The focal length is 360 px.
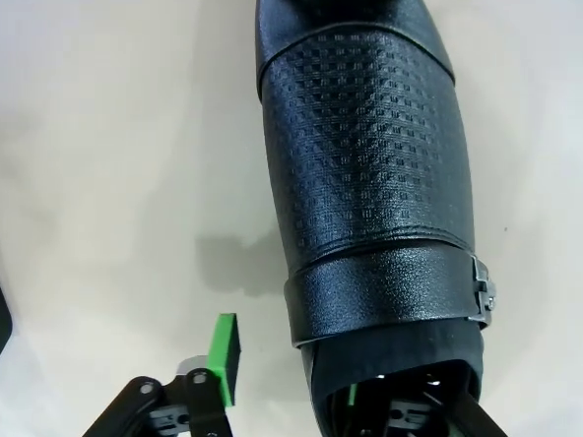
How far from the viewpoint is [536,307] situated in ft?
0.643

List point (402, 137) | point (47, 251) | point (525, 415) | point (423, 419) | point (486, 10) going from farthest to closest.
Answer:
point (525, 415) > point (47, 251) > point (486, 10) > point (402, 137) > point (423, 419)

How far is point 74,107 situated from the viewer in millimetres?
161

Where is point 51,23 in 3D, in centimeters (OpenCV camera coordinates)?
(-13.1, -11.0, 14.5)

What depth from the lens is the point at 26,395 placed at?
240 millimetres

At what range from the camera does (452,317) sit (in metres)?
0.095

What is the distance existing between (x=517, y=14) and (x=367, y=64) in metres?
0.111

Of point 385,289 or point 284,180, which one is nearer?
point 385,289

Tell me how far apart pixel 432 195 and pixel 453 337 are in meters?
0.046

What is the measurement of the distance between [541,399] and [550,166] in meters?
0.206

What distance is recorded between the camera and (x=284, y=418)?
8.98 inches

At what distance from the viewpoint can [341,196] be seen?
0.359 ft

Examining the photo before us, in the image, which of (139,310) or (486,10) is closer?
(486,10)

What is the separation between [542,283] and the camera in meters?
0.190

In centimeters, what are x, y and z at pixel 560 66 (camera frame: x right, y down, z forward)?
(15.1, -8.7, 14.7)

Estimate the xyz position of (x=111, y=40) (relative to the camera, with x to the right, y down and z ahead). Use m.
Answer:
(-0.090, -0.091, 0.150)

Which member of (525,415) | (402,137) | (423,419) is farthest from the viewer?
(525,415)

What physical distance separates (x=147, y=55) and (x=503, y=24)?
181 mm

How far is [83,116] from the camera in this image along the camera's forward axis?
16.3 centimetres

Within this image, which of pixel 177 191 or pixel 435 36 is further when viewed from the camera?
pixel 177 191

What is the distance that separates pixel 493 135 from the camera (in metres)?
0.162

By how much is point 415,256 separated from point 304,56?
77mm

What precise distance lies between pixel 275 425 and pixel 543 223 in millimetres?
226
